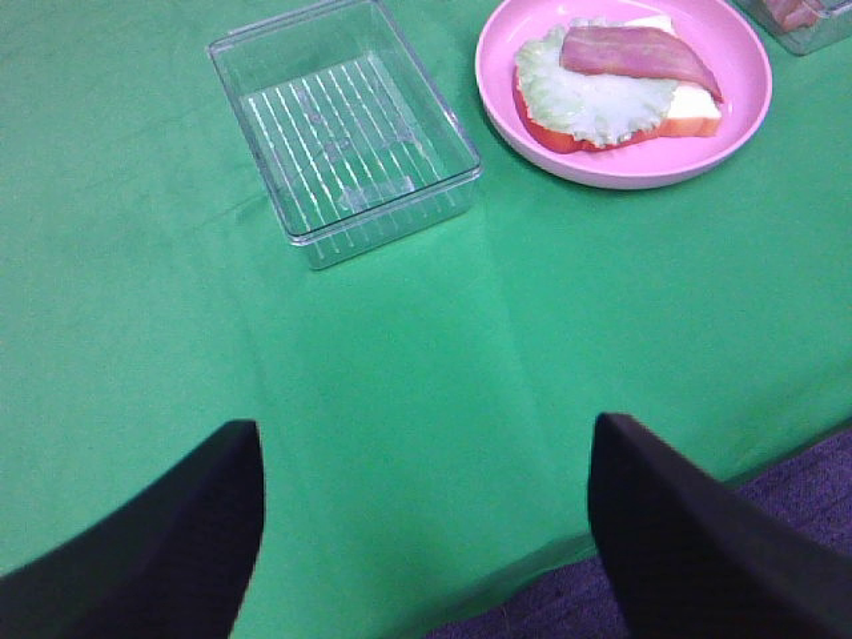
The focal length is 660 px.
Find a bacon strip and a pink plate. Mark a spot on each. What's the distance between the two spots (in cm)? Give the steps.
Bacon strip: at (637, 52), depth ≈ 48.1 cm
Pink plate: at (714, 29), depth ≈ 50.8 cm
Gap in the image plane ≈ 7.3 cm
Depth gap = 50.8 - 48.1 = 2.7 cm
Distance = sqrt(gap in the image plane^2 + depth gap^2) = sqrt(7.3^2 + 2.7^2) = 7.8 cm
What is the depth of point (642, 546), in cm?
9.8
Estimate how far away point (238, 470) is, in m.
0.104
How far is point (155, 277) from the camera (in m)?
0.442
